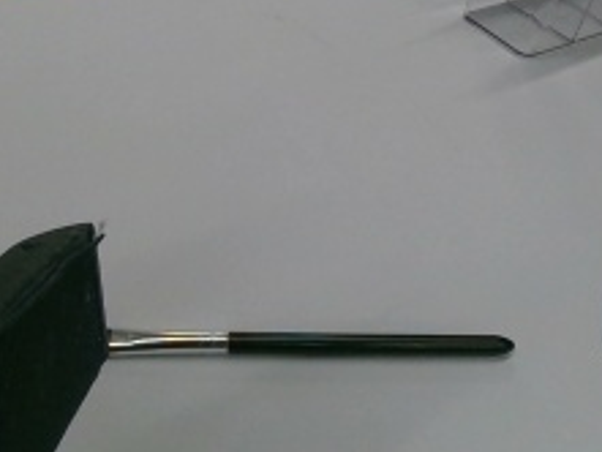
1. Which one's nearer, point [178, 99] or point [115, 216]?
point [115, 216]
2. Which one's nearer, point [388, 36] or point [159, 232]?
point [159, 232]
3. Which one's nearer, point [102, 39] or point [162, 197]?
point [162, 197]
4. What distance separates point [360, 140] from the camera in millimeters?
291
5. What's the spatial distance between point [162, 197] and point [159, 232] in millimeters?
20
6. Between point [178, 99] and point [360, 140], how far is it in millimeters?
96
